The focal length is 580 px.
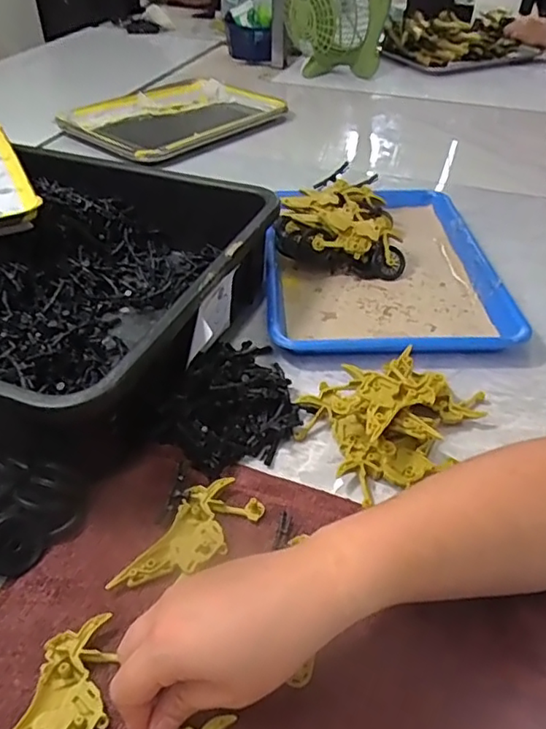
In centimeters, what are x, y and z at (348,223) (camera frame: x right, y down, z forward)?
(8.4, -15.7, 64.4)

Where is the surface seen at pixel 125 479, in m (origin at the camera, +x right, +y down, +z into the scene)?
(-0.109, 0.085, 0.428)

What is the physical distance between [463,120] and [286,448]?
3.217 feet

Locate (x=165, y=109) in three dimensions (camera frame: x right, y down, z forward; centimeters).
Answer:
(-20.5, -48.3, 110.0)

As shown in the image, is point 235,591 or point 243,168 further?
point 243,168

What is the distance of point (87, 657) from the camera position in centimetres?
33.0

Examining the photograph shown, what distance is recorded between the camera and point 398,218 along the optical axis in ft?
2.529

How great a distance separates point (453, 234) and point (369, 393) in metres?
0.353

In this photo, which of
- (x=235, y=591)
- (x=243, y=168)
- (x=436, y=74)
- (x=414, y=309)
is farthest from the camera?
(x=436, y=74)

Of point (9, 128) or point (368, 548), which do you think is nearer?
point (368, 548)

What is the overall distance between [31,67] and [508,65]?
1450 mm

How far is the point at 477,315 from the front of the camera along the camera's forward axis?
61.1cm

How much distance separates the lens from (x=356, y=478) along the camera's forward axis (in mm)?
442

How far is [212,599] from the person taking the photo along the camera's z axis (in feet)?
0.915

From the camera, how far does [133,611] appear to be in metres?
0.358

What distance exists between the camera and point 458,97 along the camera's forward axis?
1225mm

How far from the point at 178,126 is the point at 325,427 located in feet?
2.676

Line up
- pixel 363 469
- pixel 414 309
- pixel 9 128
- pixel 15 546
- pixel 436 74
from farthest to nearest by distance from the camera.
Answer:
pixel 9 128 > pixel 436 74 > pixel 414 309 > pixel 363 469 > pixel 15 546

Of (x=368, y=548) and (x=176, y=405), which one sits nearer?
(x=368, y=548)

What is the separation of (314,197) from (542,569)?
52.0 centimetres

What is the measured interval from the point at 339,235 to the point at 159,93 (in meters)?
0.714

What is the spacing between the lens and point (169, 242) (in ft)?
2.249

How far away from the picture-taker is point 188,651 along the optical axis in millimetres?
268
